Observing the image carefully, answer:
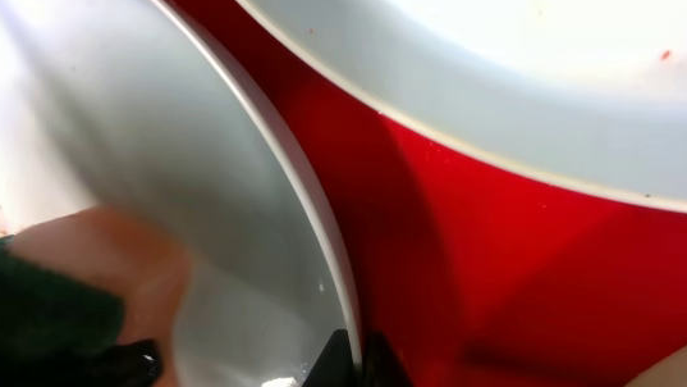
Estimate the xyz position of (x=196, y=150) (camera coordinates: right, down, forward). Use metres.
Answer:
(-0.035, -0.010, 0.100)

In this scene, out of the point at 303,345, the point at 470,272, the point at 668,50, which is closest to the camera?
the point at 668,50

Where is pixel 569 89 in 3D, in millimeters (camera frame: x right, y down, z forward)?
(38, -17, 67)

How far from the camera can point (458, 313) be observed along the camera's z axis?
0.09 m

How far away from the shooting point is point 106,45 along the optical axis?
0.10m

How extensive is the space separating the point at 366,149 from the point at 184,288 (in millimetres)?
67

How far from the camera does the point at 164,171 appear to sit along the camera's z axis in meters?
0.10

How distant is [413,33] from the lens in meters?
0.07

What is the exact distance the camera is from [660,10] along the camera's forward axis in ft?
0.20

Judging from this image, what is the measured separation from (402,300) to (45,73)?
10.7cm

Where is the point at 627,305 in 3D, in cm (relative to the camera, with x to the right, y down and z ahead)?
(5.3, 2.1, 7.5)

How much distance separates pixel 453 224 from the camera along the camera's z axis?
0.08m

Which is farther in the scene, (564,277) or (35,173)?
(35,173)

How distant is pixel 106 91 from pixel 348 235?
0.07 meters

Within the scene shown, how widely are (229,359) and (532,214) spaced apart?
3.57 inches

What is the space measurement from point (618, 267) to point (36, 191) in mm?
154

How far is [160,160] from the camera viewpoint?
0.10 m

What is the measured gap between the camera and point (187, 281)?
0.12 metres

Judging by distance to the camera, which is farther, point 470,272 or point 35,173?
point 35,173

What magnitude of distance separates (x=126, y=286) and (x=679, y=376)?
11.5 centimetres

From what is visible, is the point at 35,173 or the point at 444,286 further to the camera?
the point at 35,173

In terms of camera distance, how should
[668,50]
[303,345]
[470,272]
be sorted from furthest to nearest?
[303,345] > [470,272] > [668,50]

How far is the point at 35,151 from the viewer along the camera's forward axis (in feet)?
0.40
